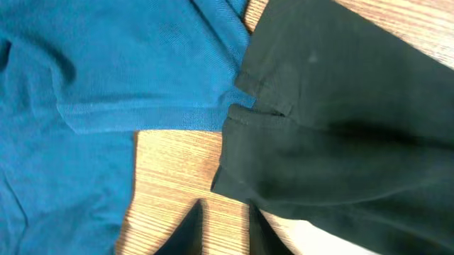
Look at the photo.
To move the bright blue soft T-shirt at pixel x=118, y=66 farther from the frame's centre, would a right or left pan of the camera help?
right
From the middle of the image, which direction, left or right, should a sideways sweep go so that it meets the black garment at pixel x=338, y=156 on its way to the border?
right
